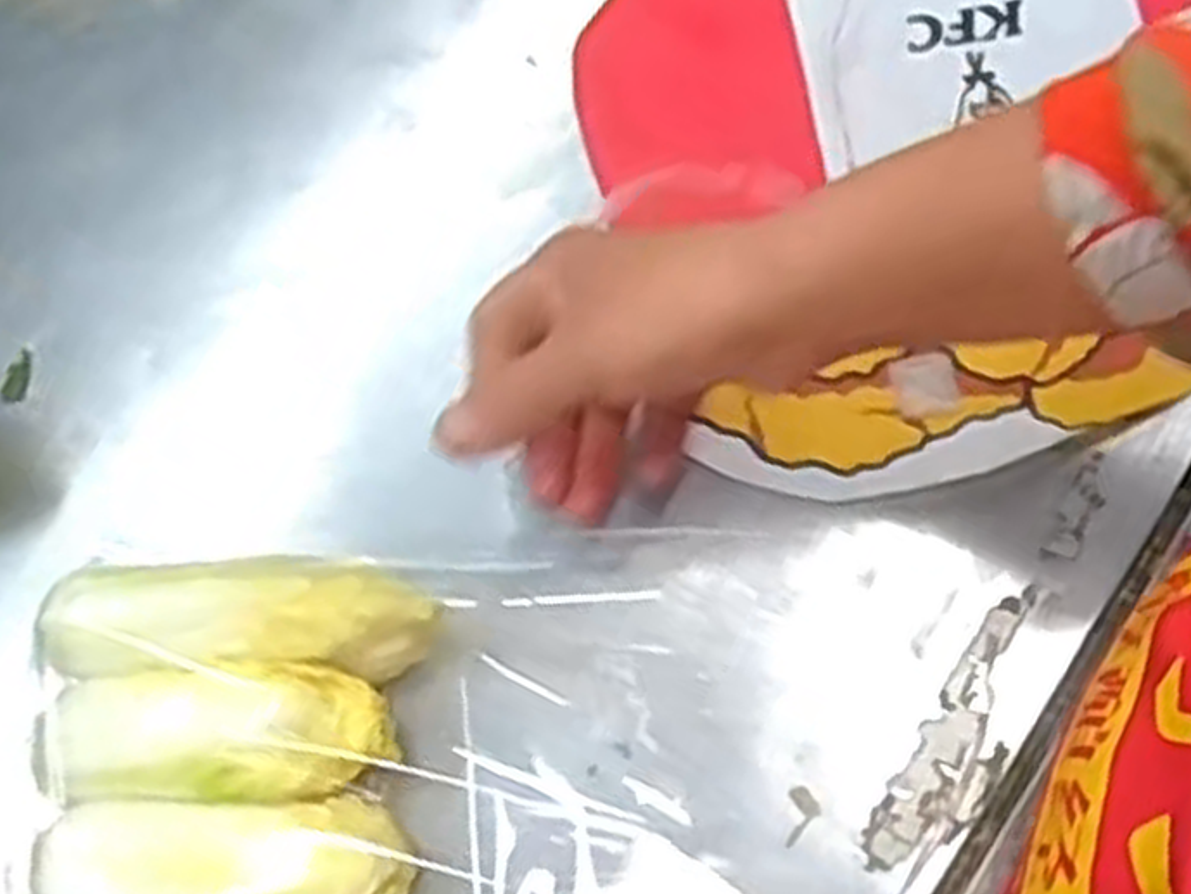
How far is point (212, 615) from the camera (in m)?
0.450
